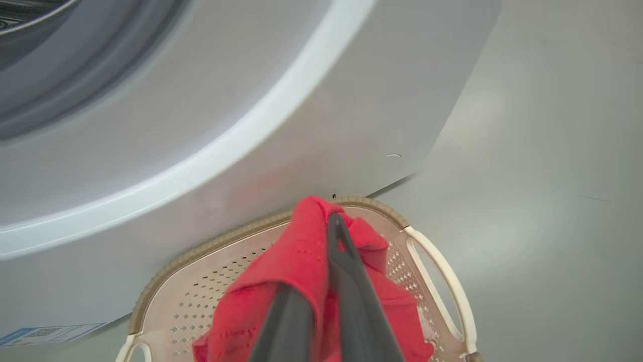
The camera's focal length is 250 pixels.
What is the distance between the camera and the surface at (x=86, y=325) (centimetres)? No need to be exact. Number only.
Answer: 27
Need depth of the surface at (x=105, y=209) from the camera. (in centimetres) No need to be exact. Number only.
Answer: 20
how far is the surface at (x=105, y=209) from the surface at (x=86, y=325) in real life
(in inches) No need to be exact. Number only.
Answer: 7
